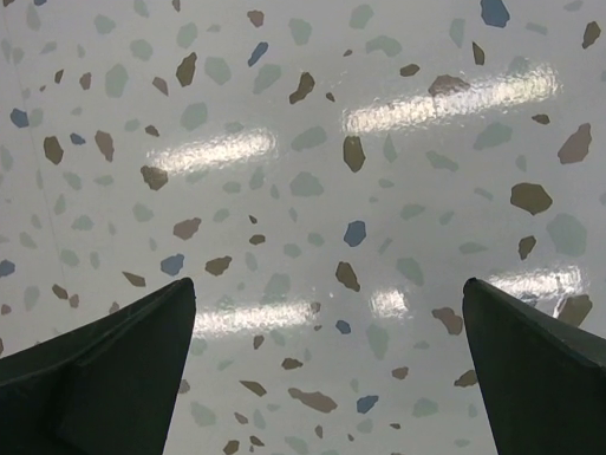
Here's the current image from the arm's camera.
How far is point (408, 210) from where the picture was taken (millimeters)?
257
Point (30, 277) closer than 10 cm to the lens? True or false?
false
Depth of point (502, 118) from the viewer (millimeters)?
238
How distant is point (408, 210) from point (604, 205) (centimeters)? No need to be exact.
10
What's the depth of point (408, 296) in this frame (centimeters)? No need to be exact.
26
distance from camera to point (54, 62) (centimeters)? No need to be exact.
31
